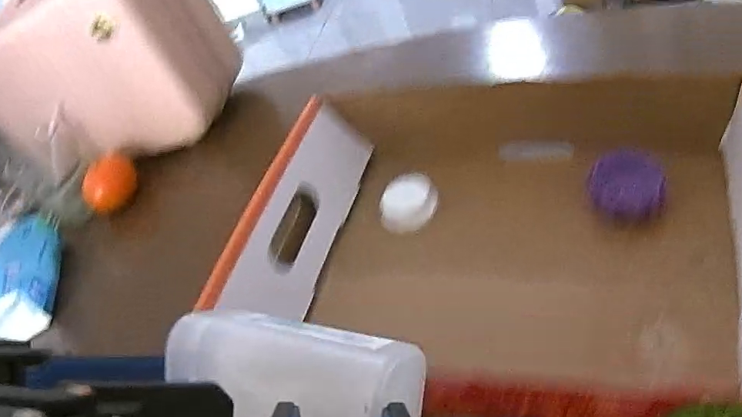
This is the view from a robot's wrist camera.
Would the centre of the photo get closer to the purple lid if the purple lid were nudged slightly leftward?
(A) no
(B) yes
B
If I put my fingers on the left side of the white cap near column 411, row 200, from the camera's view, are they between the white cap near column 411, row 200 and the purple lid?
(A) no
(B) yes
A
